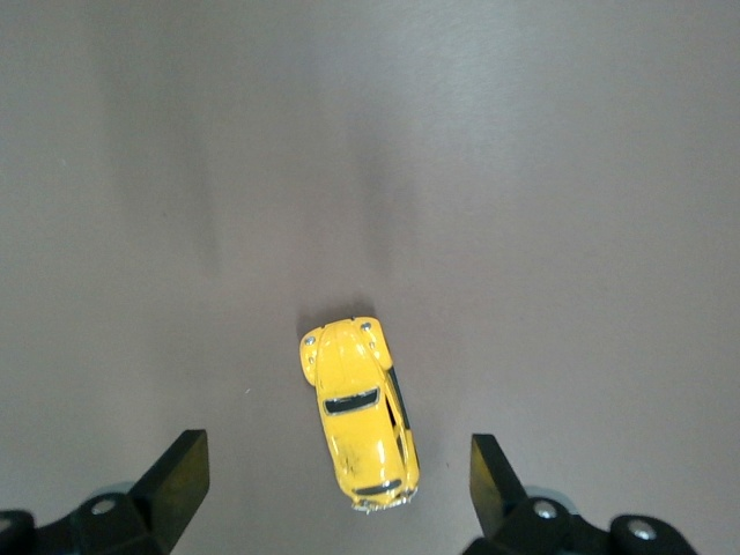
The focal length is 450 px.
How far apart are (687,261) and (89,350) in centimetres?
34.5

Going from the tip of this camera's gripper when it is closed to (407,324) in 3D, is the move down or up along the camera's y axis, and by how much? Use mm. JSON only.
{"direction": "up", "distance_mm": 34}

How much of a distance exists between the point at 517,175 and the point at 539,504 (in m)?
0.181

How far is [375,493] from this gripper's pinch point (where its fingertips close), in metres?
0.086

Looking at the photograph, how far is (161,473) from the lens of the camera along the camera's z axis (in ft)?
0.398

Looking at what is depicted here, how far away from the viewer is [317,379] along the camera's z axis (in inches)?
9.16

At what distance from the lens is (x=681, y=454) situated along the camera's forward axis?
0.254 m

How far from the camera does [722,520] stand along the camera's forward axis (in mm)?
257

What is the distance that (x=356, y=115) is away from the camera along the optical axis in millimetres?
243

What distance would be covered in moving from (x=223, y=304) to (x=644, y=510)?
272 millimetres

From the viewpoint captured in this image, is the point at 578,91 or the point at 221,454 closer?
the point at 578,91

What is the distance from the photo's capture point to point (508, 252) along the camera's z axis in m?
0.247

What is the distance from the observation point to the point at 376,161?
24.5cm

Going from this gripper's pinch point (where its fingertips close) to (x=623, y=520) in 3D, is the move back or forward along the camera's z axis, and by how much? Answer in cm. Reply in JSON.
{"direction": "back", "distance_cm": 6.4}

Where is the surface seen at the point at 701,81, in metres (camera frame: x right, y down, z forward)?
(0.174, -0.105, 0.235)

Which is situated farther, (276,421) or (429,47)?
(276,421)

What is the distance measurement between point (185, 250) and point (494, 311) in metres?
0.178

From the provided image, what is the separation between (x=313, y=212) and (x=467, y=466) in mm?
172

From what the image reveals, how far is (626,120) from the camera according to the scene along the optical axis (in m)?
0.238

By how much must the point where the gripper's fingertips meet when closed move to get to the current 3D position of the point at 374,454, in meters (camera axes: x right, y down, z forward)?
(0.011, 0.029, 0.061)

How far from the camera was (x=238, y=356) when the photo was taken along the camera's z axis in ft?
0.851

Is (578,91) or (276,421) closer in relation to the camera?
(578,91)

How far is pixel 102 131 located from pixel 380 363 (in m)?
0.203

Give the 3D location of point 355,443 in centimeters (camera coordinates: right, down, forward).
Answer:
(-0.9, 8.3, 22.5)

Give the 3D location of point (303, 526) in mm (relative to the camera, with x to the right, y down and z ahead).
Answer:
(-42, 149, 268)
